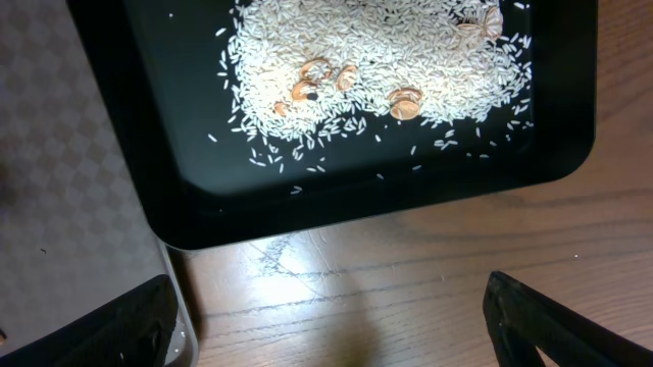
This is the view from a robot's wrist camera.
[INFO] pixel (401, 52)/pixel (282, 239) farther from lens: pixel (282, 239)
[INFO] pixel (329, 155) distance from lens (centimetres): 23.1
[INFO] depth to pixel (591, 257) (centimetres): 26.2
